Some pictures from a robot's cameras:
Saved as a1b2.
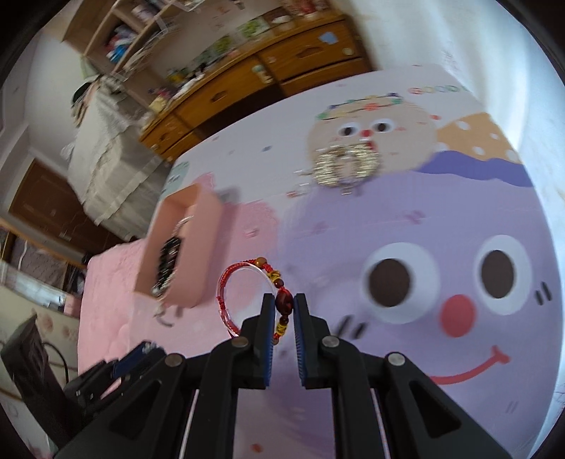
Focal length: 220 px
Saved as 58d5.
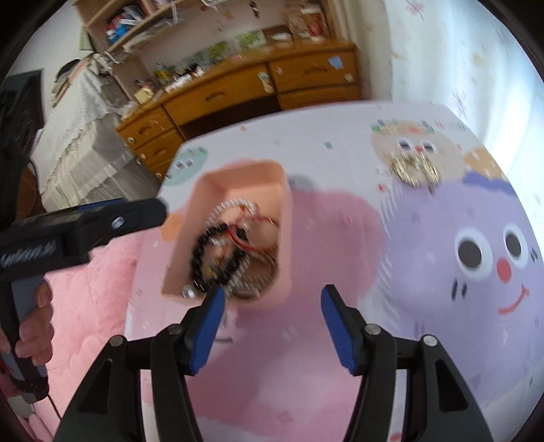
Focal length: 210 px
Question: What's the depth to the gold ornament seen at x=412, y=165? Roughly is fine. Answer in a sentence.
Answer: The distance from the camera to the gold ornament seen at x=412, y=165 is 0.24 m.

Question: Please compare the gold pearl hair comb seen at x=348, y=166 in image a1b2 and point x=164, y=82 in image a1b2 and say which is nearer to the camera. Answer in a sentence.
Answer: Between the gold pearl hair comb seen at x=348, y=166 in image a1b2 and point x=164, y=82 in image a1b2, the one more in the foreground is the gold pearl hair comb seen at x=348, y=166 in image a1b2.

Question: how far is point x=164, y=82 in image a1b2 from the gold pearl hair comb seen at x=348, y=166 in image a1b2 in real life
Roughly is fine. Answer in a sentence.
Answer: Taking depth into account, the gold pearl hair comb seen at x=348, y=166 in image a1b2 and point x=164, y=82 in image a1b2 are 1.52 m apart.

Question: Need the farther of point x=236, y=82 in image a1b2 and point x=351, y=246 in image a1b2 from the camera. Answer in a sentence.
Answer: Of the two, point x=236, y=82 in image a1b2 and point x=351, y=246 in image a1b2, the farther is point x=236, y=82 in image a1b2.

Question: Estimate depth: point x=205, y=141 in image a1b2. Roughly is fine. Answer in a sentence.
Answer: Point x=205, y=141 in image a1b2 lies at roughly 0.46 m from the camera.

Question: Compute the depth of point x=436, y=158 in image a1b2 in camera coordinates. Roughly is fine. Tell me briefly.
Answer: The depth of point x=436, y=158 in image a1b2 is 0.17 m.

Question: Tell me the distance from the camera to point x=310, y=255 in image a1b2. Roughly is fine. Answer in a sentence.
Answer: The camera depth at point x=310, y=255 in image a1b2 is 0.21 m.

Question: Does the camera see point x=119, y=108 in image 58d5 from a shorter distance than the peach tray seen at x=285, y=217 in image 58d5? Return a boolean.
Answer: False

